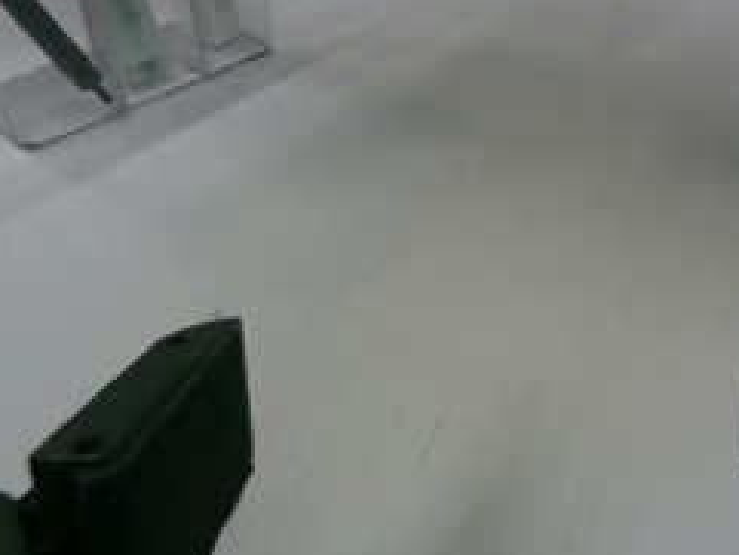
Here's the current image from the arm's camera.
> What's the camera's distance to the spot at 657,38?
14.3 inches.
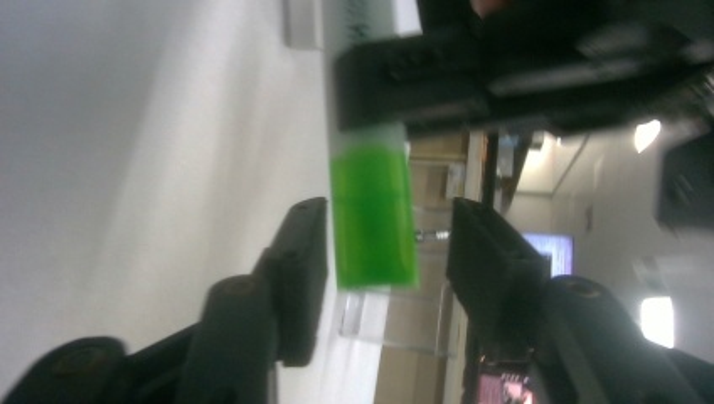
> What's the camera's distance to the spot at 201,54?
5.9 inches.
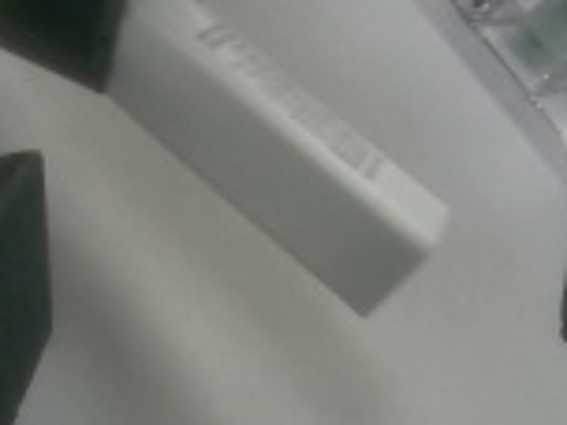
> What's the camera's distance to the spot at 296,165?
5.2 inches.
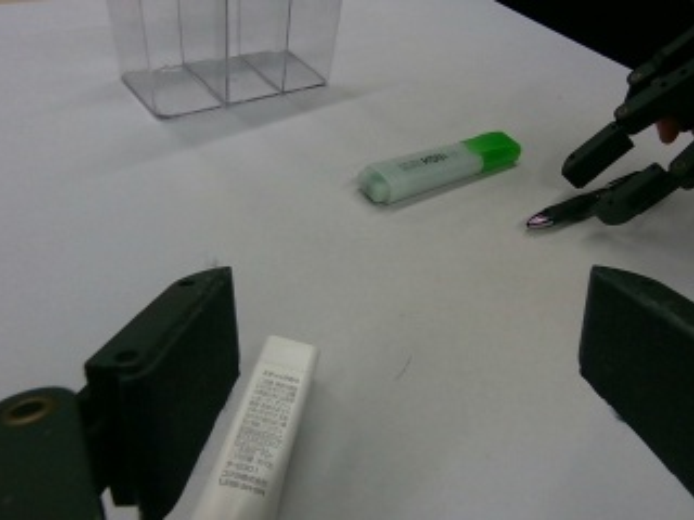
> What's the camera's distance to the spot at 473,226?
10.2 inches.
